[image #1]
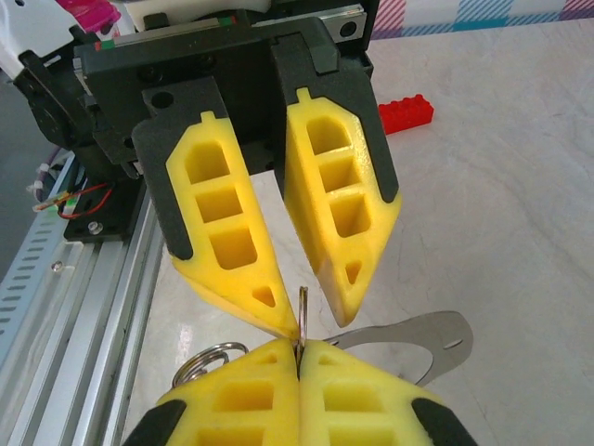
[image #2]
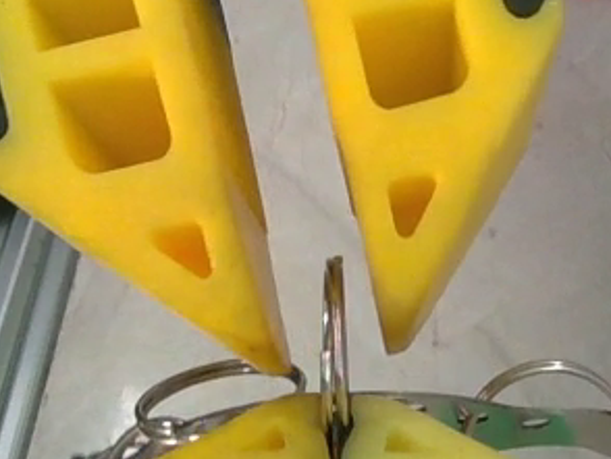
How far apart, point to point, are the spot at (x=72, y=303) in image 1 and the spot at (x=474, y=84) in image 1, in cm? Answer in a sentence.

My estimate is 52.9 centimetres.

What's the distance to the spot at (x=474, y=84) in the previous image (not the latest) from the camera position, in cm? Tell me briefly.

47.6 centimetres or so.

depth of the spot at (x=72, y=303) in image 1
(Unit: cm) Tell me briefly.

Approximately 32.8 centimetres.

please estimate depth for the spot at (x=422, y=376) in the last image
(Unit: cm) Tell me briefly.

30.3 centimetres from the camera.

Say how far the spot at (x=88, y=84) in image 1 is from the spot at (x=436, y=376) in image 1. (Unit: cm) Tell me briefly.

Straight line: 27.0 centimetres.

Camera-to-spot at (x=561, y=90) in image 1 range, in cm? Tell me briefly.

45.1 centimetres.

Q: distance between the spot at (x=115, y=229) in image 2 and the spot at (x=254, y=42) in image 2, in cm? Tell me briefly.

Around 34.6 centimetres.

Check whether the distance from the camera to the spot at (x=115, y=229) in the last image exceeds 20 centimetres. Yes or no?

No.

